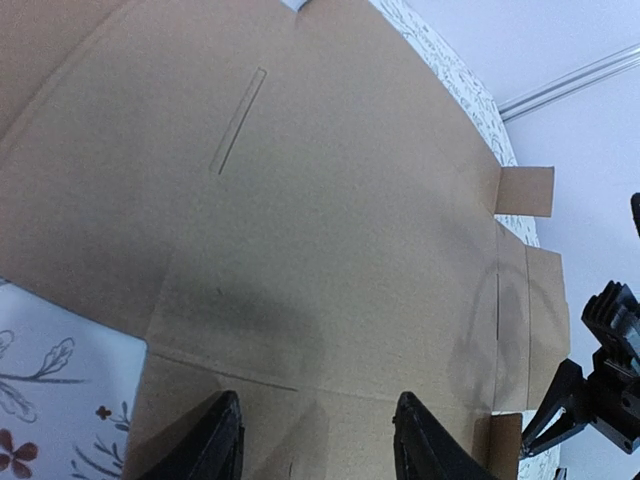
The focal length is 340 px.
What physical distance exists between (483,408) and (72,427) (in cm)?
24.8

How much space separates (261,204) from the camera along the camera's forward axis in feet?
0.410

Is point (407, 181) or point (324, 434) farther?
point (407, 181)

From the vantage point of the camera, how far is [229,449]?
3.10 inches

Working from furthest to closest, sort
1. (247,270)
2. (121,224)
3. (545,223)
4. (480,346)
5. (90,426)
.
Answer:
(545,223) > (480,346) > (247,270) > (121,224) > (90,426)

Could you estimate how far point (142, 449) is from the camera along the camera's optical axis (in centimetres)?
7.5

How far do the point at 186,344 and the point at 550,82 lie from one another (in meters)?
0.749

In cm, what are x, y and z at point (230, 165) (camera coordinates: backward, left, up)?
(-12.0, 3.2, 2.5)

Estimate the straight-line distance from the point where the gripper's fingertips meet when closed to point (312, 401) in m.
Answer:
0.027

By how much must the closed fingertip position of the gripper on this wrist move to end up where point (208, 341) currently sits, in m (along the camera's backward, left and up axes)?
(-0.006, 0.034, 0.019)

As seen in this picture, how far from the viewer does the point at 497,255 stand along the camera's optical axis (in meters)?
0.284

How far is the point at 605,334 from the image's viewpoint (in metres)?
0.127

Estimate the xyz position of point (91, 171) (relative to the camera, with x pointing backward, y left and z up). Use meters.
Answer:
(-0.086, 0.068, 0.019)

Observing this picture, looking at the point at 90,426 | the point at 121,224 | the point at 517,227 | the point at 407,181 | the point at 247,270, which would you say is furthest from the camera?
the point at 517,227

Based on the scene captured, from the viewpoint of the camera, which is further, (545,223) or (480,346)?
(545,223)

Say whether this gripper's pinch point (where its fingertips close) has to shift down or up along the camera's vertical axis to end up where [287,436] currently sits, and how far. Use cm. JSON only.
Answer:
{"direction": "down", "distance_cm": 1.9}

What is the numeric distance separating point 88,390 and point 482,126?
19.40 inches

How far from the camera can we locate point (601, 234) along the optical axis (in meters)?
0.467

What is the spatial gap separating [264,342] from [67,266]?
6.8 cm

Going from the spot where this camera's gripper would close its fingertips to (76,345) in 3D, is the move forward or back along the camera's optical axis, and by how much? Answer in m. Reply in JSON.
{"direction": "back", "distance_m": 0.020}

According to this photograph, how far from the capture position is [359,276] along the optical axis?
15.1 centimetres

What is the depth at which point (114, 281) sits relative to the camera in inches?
3.32

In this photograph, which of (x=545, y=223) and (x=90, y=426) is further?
(x=545, y=223)

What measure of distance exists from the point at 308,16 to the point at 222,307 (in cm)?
17.3

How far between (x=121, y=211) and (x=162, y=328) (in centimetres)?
3.7

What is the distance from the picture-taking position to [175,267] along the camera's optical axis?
98mm

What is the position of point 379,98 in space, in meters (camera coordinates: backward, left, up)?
(-0.202, -0.039, 0.086)
